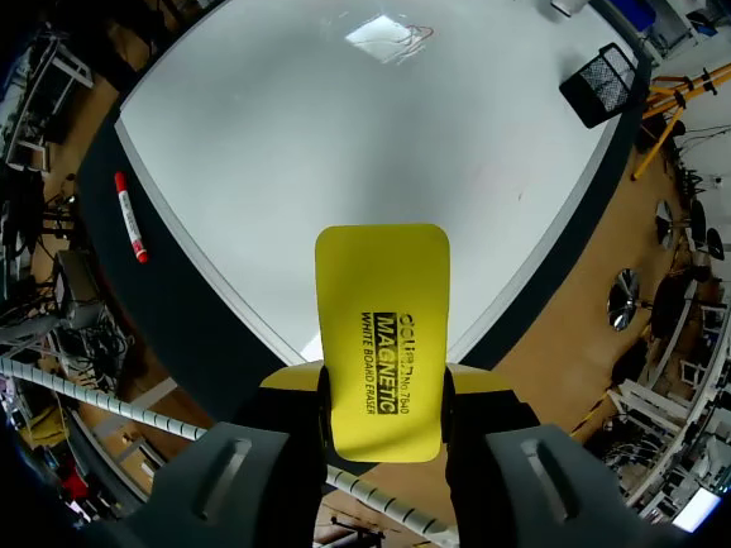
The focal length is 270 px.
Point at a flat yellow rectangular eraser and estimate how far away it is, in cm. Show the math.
Pixel: (382, 334)
Edges: (321, 343), (447, 343)
Apparent size = 447 - 321 = 126 px
Actual size: about 4.3 cm
Depth = focal length * actual size / apparent size = 270 * 4.3 / 126 = 9.2 cm
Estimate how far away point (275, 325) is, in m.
0.23
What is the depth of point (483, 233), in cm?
24.4
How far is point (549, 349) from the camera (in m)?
0.26
